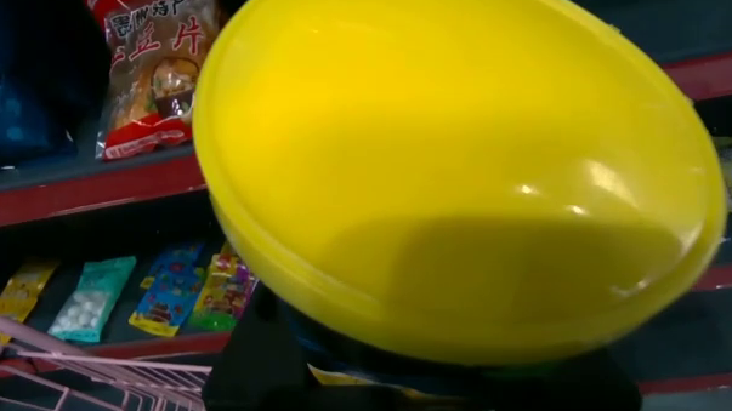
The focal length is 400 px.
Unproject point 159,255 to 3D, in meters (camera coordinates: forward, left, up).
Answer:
(0.889, 0.466, -0.113)

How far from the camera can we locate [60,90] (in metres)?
0.587

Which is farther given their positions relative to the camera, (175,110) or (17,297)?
(17,297)

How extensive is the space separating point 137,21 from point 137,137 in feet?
0.501

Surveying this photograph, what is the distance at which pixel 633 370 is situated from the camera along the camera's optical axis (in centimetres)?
92.8

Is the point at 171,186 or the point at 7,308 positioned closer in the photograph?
the point at 171,186

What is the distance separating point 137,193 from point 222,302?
1.199ft

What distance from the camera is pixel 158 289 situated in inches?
31.59

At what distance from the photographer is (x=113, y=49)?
498 millimetres

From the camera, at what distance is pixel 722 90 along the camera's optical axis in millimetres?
377

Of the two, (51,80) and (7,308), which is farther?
(7,308)

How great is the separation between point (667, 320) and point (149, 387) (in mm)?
1156

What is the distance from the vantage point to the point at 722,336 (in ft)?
3.097

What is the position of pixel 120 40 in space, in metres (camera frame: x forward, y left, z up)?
(0.497, 0.307, 0.206)

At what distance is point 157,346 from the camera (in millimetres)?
761

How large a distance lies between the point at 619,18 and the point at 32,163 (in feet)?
2.430

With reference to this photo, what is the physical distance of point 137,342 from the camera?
30.35 inches
